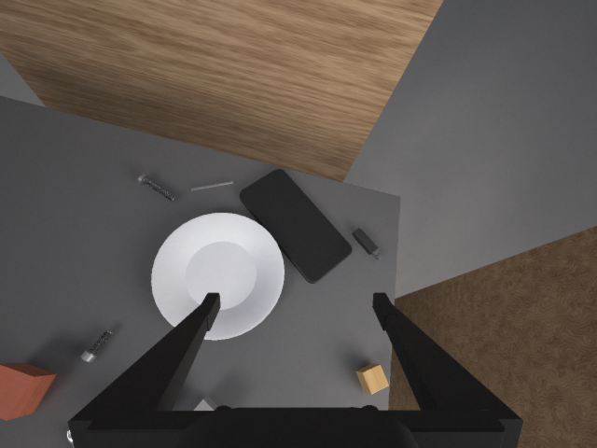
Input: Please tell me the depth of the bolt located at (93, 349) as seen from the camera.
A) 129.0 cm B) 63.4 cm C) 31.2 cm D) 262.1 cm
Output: C
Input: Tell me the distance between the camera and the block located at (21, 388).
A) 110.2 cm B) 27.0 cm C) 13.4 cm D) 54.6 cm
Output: B
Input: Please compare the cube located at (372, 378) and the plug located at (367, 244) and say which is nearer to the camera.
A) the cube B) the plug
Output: A
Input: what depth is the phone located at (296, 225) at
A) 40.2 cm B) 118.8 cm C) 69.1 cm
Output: A
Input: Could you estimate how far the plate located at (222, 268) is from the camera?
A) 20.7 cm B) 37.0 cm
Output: B
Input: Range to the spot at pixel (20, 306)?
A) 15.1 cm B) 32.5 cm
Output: B
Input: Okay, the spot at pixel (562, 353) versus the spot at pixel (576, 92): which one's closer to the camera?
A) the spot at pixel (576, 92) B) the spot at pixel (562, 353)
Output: B
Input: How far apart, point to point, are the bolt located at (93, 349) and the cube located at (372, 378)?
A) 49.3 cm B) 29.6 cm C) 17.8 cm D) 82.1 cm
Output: B
